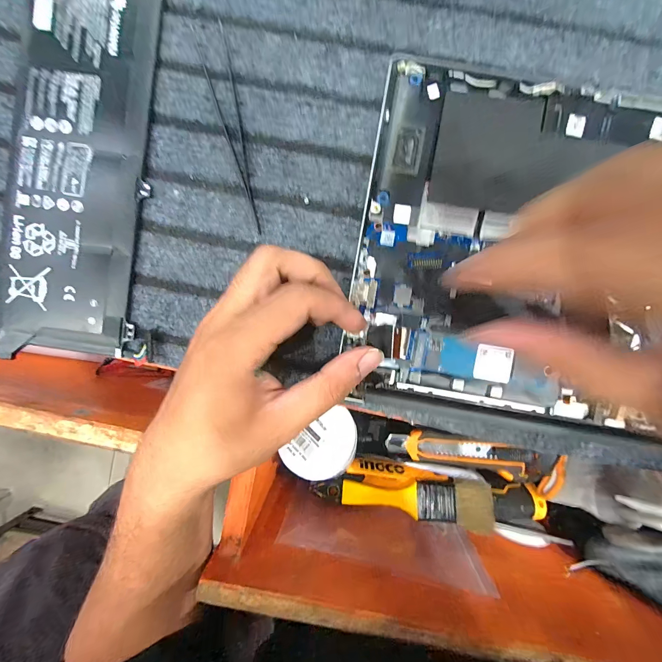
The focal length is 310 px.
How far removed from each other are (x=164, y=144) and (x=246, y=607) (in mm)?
326

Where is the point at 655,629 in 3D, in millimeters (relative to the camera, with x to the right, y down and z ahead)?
(265, 245, 253)

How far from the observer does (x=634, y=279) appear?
0.081 m

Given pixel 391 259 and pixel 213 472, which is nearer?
pixel 213 472

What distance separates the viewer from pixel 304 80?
20.3 centimetres

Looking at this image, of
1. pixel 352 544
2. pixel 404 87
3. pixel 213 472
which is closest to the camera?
pixel 213 472

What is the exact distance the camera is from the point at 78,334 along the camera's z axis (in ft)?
0.673

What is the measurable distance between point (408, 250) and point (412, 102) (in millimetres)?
89

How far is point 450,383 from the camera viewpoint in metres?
0.193

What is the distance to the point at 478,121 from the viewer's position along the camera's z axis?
7.57 inches

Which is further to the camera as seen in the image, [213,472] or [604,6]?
[604,6]

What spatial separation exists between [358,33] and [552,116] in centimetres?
13.4

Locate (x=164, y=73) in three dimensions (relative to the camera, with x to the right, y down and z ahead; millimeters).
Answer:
(-110, -171, 205)

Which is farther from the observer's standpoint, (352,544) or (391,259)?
(352,544)

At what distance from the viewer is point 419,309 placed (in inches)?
7.56

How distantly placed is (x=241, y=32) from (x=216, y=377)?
0.227m

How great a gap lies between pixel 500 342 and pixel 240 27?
0.253 m

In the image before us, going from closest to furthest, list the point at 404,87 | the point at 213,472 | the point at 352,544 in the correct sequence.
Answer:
the point at 213,472 < the point at 404,87 < the point at 352,544

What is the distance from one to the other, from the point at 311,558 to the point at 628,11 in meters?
0.451

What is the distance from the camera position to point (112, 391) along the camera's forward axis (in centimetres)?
32.6

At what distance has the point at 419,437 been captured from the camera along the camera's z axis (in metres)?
0.337

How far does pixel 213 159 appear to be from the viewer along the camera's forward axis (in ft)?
0.681

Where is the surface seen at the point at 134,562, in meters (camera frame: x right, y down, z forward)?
(-0.114, 0.135, 0.179)
